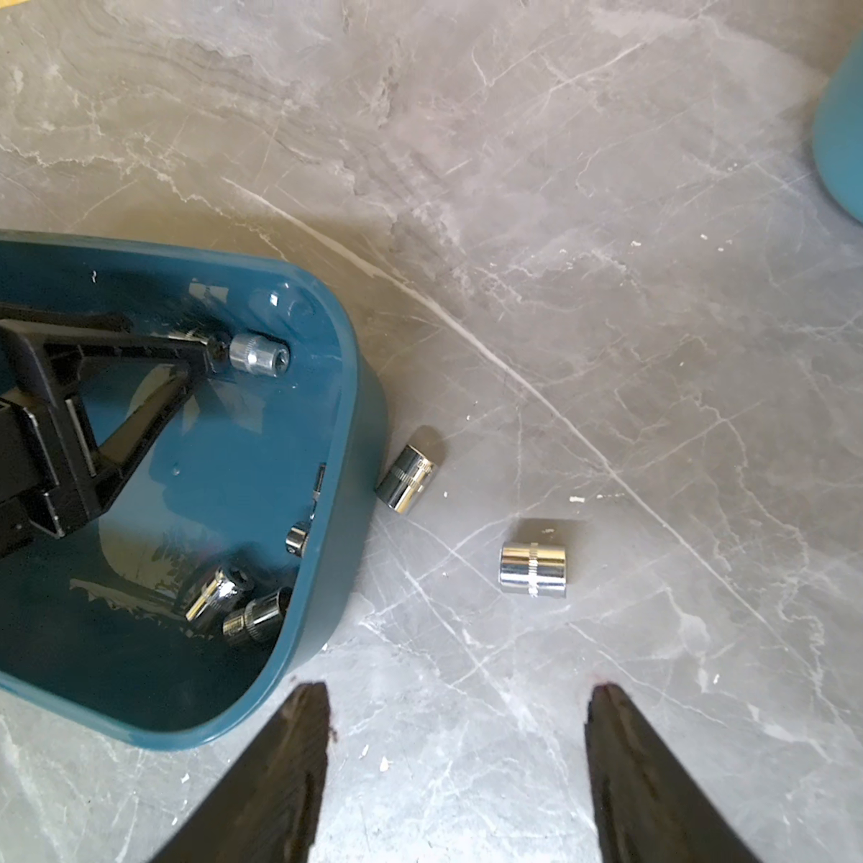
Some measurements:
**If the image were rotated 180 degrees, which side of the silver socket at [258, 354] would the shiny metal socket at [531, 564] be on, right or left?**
left

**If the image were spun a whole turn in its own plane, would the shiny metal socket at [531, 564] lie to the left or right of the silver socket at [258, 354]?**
right

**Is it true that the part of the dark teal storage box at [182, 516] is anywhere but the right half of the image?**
yes

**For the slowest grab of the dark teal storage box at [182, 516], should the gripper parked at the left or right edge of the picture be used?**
right

